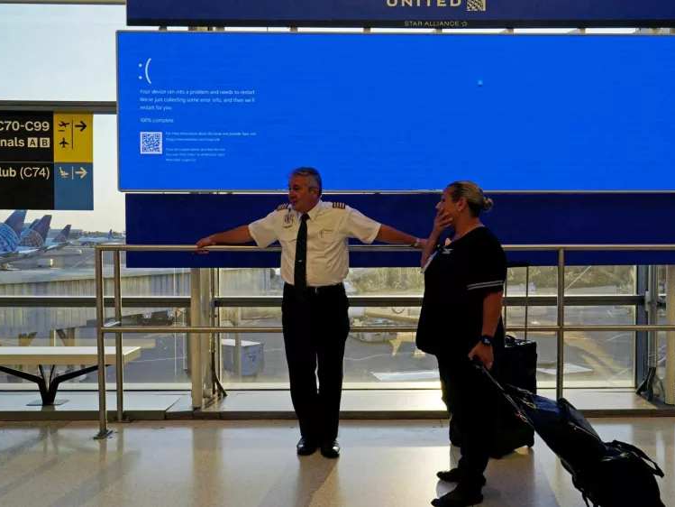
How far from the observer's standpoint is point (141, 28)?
4220 mm

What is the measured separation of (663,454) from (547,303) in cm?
152

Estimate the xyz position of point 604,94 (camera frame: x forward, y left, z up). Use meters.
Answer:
(4.10, -1.67, 1.00)

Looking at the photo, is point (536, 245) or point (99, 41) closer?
point (536, 245)

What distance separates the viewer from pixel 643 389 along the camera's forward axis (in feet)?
15.1

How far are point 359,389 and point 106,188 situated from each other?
92.3 inches

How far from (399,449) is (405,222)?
4.55ft

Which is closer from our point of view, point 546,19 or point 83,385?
point 546,19

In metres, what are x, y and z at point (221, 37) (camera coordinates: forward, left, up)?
(4.16, 0.71, 1.33)

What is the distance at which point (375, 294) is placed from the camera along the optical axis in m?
4.82

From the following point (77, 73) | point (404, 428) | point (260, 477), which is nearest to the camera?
point (260, 477)

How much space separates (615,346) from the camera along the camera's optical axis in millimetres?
4904

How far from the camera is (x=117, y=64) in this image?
415cm

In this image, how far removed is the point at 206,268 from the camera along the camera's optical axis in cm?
445

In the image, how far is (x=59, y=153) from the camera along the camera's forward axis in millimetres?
4817

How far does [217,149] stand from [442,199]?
5.93 feet

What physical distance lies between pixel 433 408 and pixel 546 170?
1656mm

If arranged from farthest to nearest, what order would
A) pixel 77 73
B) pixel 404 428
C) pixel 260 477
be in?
pixel 77 73
pixel 404 428
pixel 260 477

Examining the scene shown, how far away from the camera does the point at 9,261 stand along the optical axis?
203 inches

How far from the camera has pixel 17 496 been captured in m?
3.07

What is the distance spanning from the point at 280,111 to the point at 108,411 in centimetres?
218

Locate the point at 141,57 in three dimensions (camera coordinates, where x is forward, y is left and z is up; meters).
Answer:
(4.16, 1.20, 1.20)
